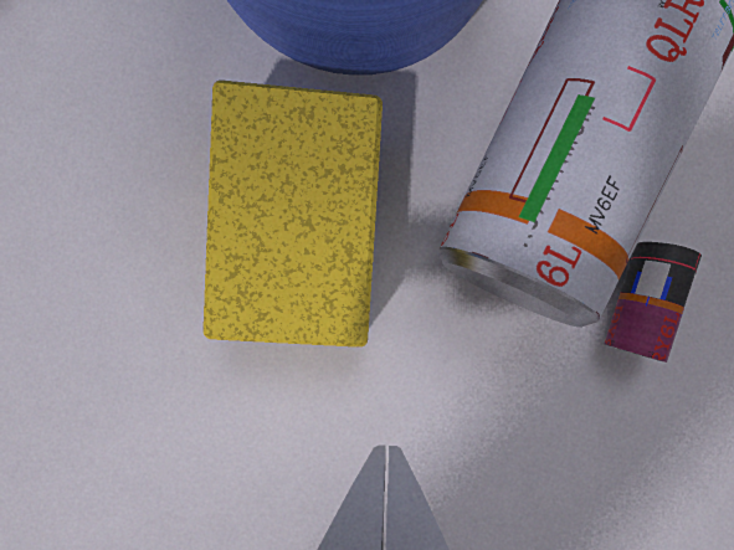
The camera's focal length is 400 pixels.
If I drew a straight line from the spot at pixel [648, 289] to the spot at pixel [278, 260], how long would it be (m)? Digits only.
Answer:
0.156
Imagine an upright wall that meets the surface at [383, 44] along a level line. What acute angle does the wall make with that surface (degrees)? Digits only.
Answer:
7
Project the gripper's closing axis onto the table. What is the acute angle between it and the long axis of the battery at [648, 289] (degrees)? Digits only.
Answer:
74
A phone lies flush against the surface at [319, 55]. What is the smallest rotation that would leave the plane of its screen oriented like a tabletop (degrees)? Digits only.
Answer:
83
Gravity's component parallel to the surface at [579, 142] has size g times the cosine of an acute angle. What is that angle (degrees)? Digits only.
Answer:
70
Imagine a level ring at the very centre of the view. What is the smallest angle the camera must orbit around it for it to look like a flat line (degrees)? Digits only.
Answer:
90
